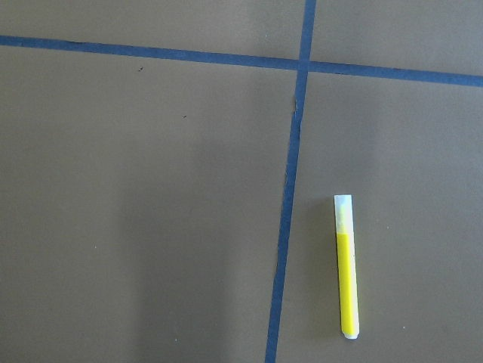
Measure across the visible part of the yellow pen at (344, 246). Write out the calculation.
True size ≈ 13.4 cm
Edge pixels: (342, 195), (350, 339)
Size in pixels = √((350 - 342)² + (339 - 195)²) = 144 px
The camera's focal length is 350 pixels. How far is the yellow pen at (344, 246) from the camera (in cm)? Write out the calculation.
Distance = focal length · true size / size in pixels = 350 · 13.4 / 144 = 32.6 cm
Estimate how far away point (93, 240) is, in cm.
34.9
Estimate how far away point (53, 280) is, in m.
0.351
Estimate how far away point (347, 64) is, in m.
0.334
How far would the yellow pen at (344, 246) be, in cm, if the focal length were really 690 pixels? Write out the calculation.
Distance = focal length · true size / size in pixels = 690 · 13.4 / 144 = 64.2 cm
